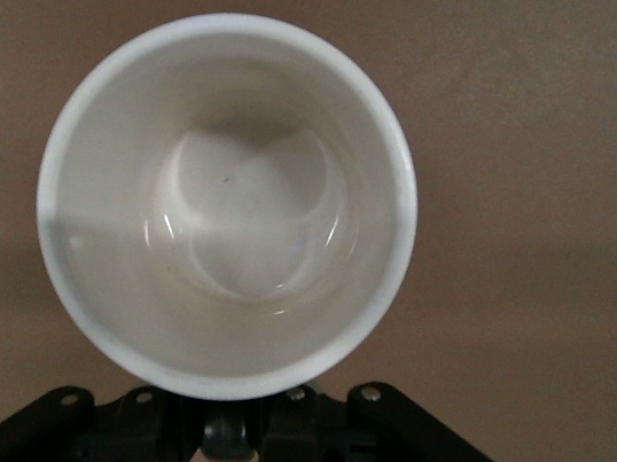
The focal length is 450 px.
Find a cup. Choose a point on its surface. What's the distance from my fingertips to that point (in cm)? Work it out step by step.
Where the fingertips would meet: pixel (231, 357), depth ~ 16.4 cm
Cup: pixel (226, 196), depth ~ 18.8 cm
Ahead = object depth - fingertip depth = 18.8 - 16.4 = 2.4 cm
Right of the fingertips ~ -0.4 cm
Down from the fingertips ~ -5.9 cm
Distance = sqrt(ahead**2 + right**2 + down**2) = sqrt(2.4**2 + (-0.4)**2 + (-5.9)**2) = 6.4 cm
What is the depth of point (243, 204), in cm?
18.8
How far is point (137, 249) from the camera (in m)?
0.165
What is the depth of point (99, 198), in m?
0.145
